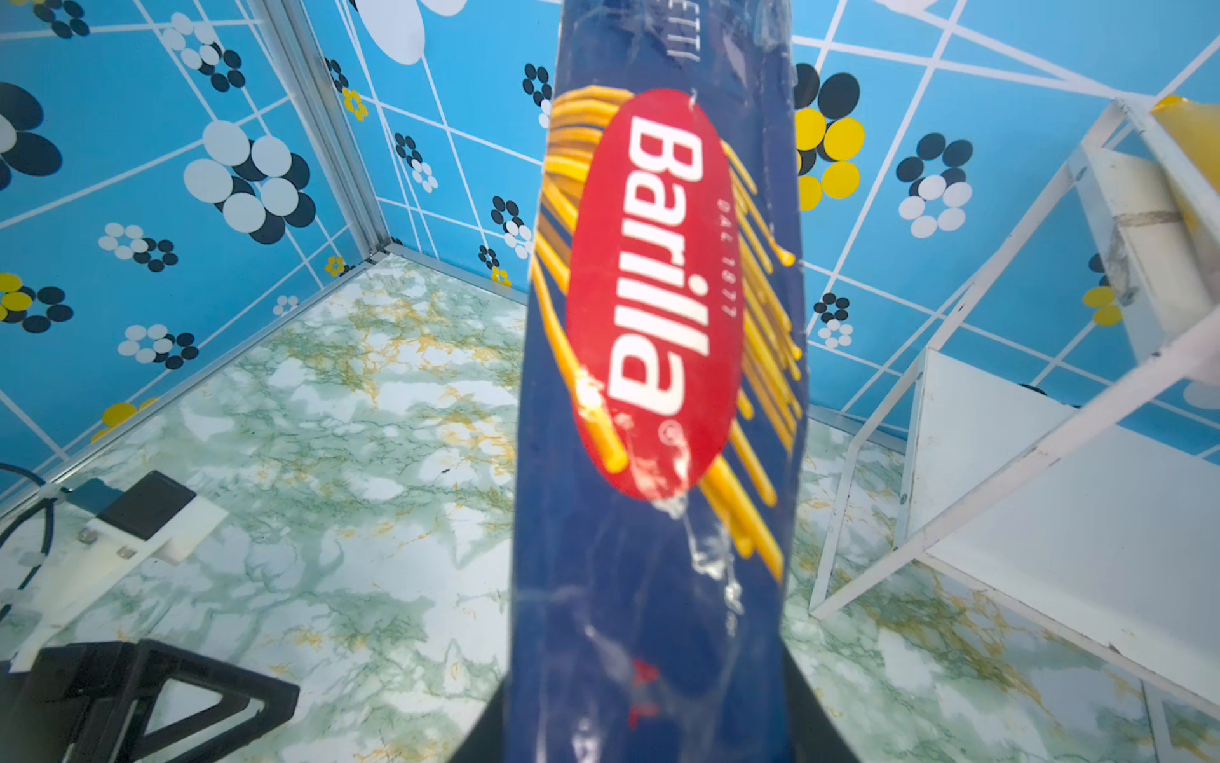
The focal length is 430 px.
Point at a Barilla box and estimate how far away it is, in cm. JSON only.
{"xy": [667, 379], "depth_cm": 6.9}
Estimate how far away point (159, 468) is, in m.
0.43
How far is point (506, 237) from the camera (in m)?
0.62
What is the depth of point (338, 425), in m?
0.48
